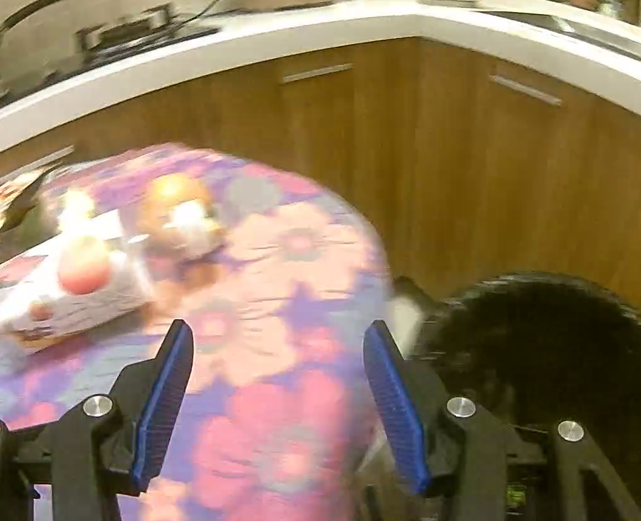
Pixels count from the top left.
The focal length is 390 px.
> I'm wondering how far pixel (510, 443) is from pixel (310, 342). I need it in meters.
0.179
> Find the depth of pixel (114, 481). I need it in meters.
0.061
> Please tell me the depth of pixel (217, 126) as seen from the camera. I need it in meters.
0.616
